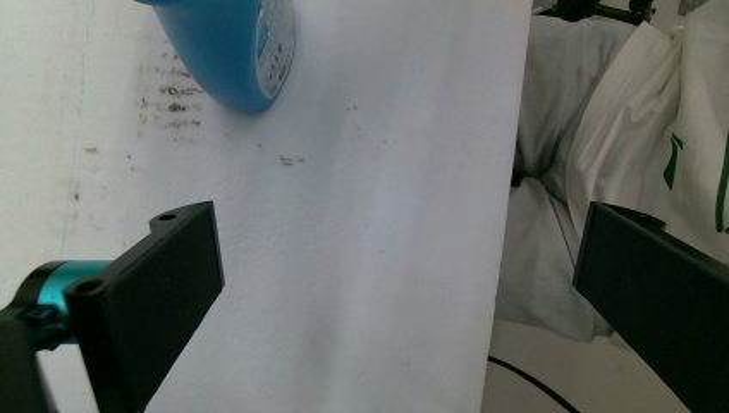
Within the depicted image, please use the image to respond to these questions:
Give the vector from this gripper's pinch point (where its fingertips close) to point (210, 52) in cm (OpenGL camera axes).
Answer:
(-7.9, 7.7, -5.4)

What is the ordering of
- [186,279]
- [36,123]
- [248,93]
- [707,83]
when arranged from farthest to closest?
[707,83]
[36,123]
[248,93]
[186,279]

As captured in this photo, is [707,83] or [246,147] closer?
[246,147]

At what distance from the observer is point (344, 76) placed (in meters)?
0.261

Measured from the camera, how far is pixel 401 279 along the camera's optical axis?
0.870 ft

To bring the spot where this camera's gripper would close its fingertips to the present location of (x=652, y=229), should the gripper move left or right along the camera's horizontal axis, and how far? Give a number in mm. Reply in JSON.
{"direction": "right", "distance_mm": 52}

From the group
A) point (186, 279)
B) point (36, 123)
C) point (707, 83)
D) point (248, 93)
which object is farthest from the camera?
point (707, 83)

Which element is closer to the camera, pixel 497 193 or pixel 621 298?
pixel 621 298

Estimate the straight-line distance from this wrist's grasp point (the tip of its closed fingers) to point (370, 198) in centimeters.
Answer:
15.0

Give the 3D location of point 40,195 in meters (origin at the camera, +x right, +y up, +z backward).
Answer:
(-0.209, 0.007, -0.239)

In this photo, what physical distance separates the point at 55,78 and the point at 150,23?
7.0 centimetres

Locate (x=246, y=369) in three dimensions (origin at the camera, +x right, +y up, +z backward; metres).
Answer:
(-0.080, -0.111, -0.253)

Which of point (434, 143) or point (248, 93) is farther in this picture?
point (434, 143)

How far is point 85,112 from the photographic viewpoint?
0.794 feet

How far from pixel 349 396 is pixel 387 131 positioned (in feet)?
0.617

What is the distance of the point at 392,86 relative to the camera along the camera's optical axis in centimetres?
26.5

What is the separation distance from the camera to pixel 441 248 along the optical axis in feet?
0.881

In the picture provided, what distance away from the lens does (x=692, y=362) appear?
0.068 meters

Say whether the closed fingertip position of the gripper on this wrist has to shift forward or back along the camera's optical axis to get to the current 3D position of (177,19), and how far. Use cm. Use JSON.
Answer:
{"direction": "forward", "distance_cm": 3.4}

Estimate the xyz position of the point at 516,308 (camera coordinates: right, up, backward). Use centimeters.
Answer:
(16.3, -11.0, -40.0)

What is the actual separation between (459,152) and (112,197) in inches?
9.39

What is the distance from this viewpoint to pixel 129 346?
2.41 inches

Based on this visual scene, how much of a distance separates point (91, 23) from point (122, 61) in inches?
1.20

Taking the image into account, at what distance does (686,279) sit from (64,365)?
32.0cm

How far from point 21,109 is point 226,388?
0.225 meters

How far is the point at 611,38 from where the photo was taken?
1.298 feet

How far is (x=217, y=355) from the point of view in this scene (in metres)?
0.251
